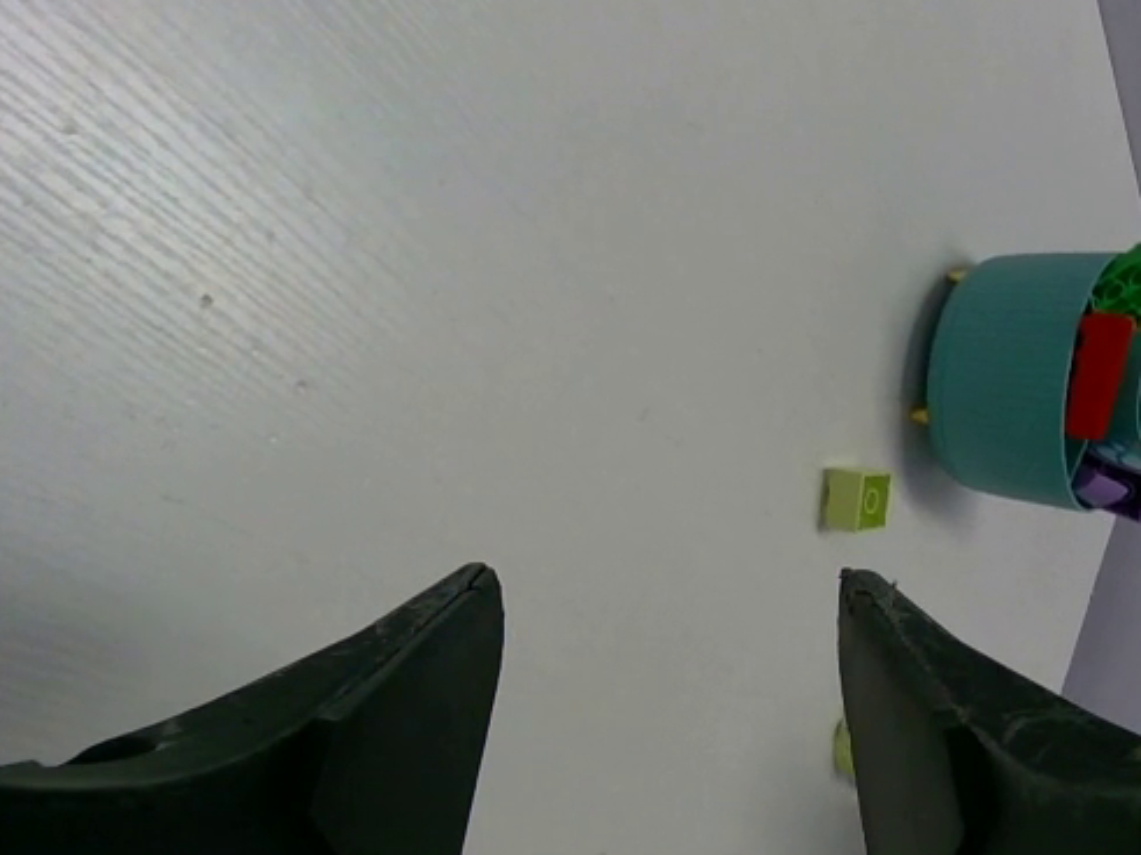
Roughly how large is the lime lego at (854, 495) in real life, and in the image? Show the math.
Actual size ≈ 3.4 cm
Edge pixels: (852, 533), (857, 468)
Size in the image = √((857 - 852)² + (533 - 468)²) = 65 px
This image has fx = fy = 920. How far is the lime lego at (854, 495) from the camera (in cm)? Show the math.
Depth = focal length × actual size / size in the image = 920 × 3.4 / 65 = 48.1 cm
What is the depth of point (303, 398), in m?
0.262
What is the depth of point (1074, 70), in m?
0.651
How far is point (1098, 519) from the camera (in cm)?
86.3
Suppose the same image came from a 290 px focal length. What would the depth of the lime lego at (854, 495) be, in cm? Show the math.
Depth = focal length × actual size / size in the image = 290 × 3.4 / 65 = 15.2 cm
